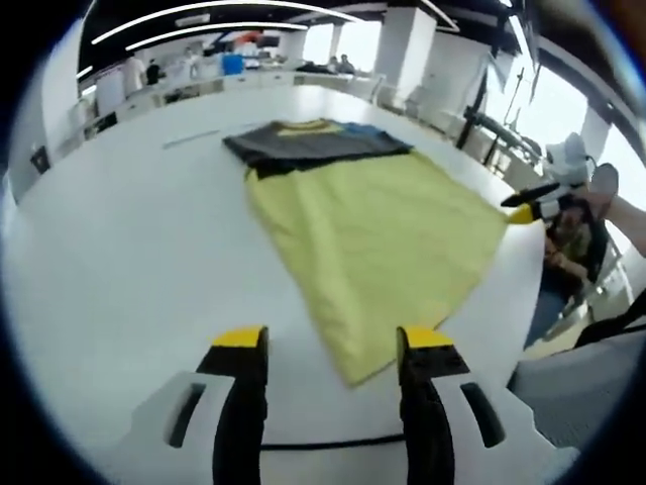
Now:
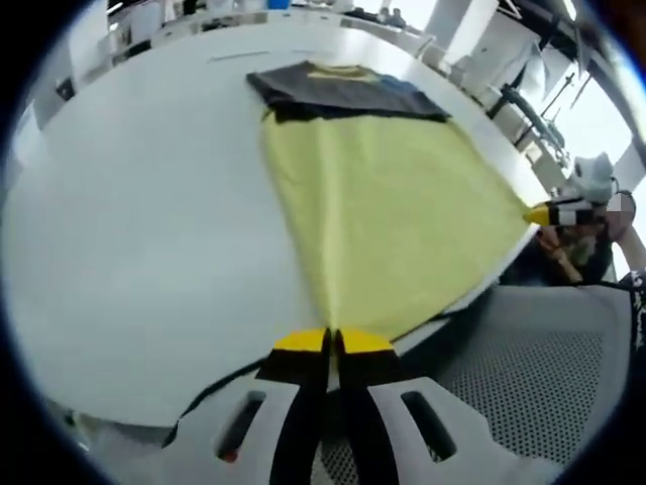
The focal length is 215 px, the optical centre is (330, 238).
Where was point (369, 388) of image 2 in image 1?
on the gripper
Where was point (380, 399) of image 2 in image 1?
on the gripper
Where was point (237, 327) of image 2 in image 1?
out of view
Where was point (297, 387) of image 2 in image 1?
on the gripper
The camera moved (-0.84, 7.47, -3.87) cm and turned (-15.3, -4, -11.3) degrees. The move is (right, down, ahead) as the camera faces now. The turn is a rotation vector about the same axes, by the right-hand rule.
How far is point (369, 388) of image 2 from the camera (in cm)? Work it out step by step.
Match in image 1: it moves with the camera, so can't triangulate
Depth ≈ 6.0 cm
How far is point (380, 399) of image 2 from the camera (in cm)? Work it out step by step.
Match in image 1: it moves with the camera, so can't triangulate
Depth ≈ 5.3 cm
